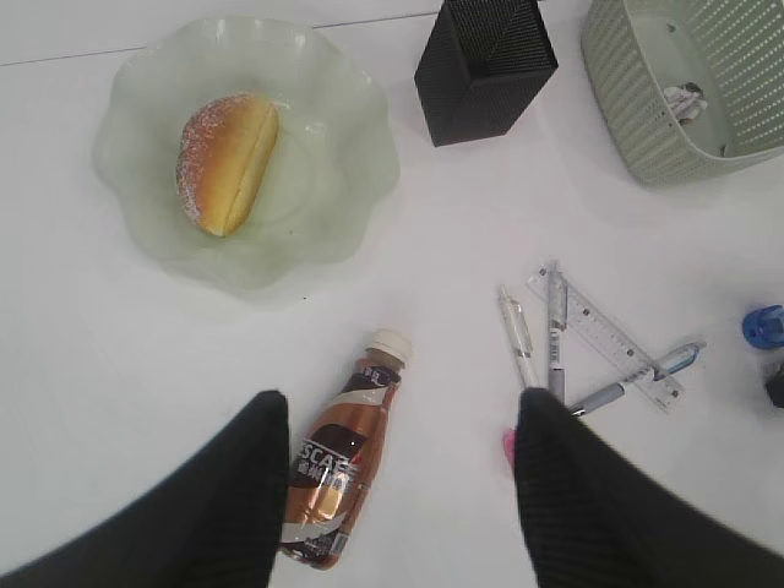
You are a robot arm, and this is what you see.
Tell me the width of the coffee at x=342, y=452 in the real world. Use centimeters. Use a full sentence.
To fit around the coffee at x=342, y=452, the fingers should spread 5.3 centimeters.

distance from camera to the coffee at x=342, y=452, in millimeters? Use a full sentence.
In camera coordinates, the coffee at x=342, y=452 has a depth of 406 millimeters.

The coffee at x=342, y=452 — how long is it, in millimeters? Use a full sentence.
The estimate for the length of the coffee at x=342, y=452 is 163 millimeters.

